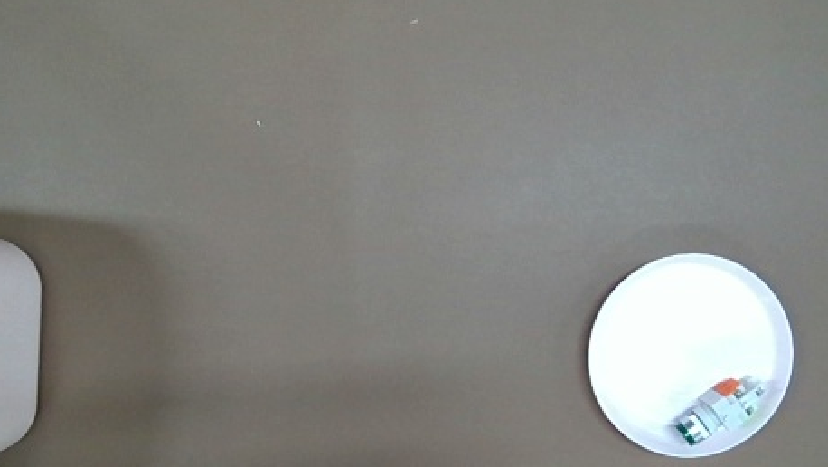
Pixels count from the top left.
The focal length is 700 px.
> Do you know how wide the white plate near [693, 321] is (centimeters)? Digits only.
19
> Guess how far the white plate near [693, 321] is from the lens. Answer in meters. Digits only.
0.64
